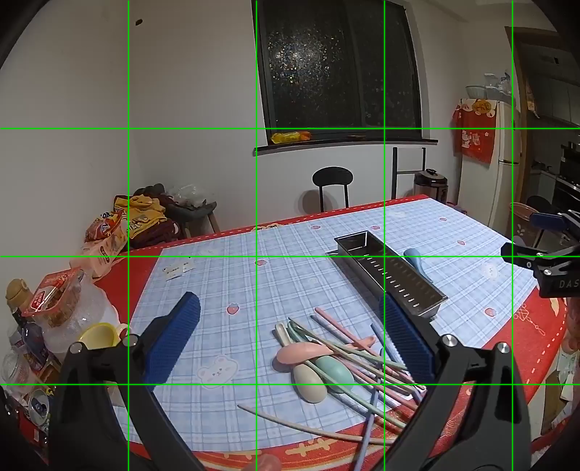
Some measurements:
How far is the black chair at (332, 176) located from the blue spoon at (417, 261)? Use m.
0.94
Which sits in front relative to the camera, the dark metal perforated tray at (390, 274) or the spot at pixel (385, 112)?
dark metal perforated tray at (390, 274)
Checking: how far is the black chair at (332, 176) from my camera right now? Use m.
1.30
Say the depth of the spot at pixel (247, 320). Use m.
0.38
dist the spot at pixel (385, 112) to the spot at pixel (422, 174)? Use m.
0.61
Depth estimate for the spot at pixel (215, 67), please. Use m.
1.03
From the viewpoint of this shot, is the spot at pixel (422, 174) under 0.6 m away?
no
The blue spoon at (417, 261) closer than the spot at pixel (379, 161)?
yes
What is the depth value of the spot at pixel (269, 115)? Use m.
1.31
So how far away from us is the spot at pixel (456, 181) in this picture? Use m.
1.80
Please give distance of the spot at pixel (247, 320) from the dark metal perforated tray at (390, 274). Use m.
0.31
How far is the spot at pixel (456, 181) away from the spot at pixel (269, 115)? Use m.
1.94
